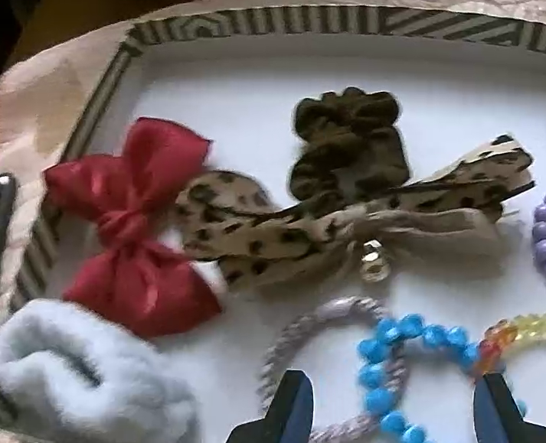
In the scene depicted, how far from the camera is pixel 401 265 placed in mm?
187

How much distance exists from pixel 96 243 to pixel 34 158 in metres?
0.09

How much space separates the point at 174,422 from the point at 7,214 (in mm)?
172

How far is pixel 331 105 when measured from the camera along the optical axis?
21.4 cm

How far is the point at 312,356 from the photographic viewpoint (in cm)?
17.7

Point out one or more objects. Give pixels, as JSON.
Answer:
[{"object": "blue bracelet", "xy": [420, 387]}]

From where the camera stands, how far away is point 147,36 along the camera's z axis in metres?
0.26

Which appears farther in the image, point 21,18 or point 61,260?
point 21,18

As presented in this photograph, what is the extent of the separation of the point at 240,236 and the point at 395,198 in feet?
0.20

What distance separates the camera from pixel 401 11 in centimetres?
21.7

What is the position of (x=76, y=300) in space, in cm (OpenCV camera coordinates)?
(-8.1, 2.9, 18.0)

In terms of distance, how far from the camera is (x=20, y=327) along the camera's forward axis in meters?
0.17

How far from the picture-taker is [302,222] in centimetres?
17.1

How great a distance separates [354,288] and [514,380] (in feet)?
0.24

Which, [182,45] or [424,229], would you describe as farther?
[182,45]

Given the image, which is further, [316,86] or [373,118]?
[316,86]

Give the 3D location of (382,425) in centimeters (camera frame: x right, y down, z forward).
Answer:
(3.5, 7.0, 14.7)

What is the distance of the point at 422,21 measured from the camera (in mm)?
219
